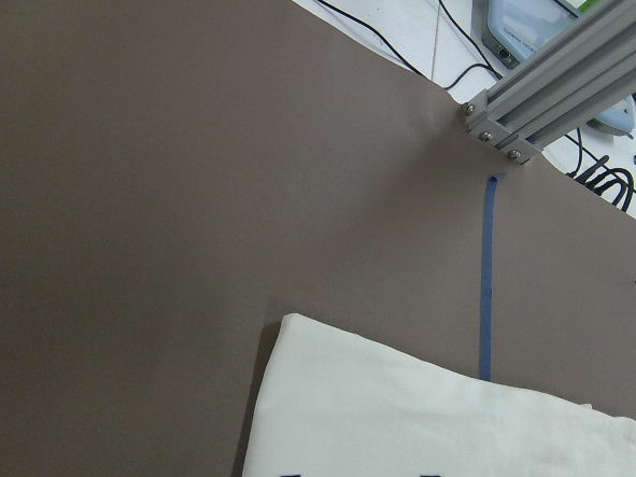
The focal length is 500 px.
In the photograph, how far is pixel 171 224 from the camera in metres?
0.258

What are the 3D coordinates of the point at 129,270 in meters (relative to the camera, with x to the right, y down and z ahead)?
(-0.089, 0.015, 0.239)

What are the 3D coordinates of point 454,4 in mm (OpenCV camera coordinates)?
(193, -331, 702)

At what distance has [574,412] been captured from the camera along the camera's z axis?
0.352 metres

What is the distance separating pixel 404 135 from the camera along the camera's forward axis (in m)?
0.375

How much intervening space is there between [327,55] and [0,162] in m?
0.227

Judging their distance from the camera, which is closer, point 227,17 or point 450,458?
point 450,458

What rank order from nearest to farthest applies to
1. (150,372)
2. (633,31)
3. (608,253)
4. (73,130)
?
(150,372)
(73,130)
(633,31)
(608,253)

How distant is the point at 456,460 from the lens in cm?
28.9

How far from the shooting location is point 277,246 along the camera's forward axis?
0.284m

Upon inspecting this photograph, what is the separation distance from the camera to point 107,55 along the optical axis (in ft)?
0.907

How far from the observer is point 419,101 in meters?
0.398

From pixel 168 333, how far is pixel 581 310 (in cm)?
32.9

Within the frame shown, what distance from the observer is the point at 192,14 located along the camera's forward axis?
1.041 feet

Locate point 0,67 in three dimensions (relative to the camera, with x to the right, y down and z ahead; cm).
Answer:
(-15.5, -8.4, 24.5)

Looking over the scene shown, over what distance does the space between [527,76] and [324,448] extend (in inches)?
11.33

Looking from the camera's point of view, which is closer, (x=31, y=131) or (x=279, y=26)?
(x=31, y=131)

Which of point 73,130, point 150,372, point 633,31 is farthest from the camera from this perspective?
point 633,31

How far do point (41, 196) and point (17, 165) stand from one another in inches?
0.72

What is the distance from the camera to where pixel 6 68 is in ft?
0.809

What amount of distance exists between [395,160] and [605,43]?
0.154m

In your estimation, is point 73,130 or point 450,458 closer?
point 73,130

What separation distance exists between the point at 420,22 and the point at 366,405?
53.1 centimetres
